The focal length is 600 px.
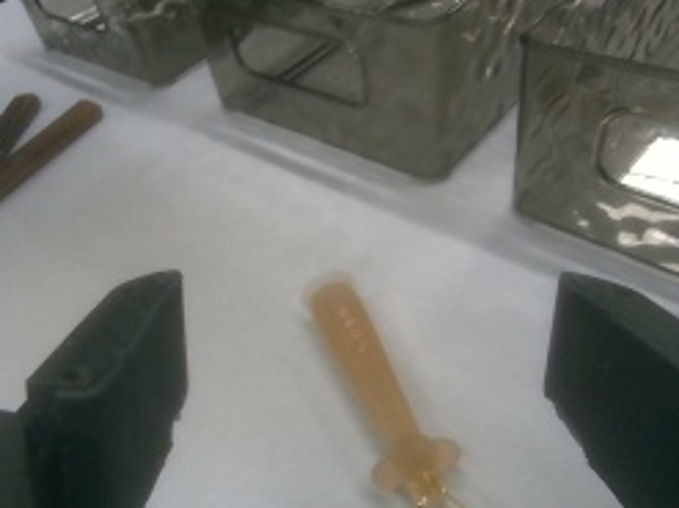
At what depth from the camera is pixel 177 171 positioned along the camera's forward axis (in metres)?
0.311

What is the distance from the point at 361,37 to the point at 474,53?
0.048 metres

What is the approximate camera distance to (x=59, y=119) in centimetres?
34.6

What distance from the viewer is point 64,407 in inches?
2.43

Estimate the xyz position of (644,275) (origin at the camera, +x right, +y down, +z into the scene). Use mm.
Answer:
(112, 8, 225)

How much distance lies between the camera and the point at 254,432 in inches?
7.83

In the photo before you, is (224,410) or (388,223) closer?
(224,410)

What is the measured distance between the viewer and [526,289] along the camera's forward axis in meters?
0.227

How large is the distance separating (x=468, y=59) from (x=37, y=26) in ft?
1.118

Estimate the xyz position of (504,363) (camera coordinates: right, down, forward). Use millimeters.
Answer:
(56, 38, 206)

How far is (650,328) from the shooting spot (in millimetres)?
80

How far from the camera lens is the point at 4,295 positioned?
0.261 m

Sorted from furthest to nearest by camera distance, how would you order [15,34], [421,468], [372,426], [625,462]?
[15,34] → [372,426] → [421,468] → [625,462]

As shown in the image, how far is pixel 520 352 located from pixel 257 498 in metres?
0.101

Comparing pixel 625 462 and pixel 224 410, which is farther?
pixel 224 410

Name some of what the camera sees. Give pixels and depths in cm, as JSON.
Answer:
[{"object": "plastic spoon", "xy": [391, 421], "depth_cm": 18.6}]

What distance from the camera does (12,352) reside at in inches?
9.34

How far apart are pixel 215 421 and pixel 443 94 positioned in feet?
0.508
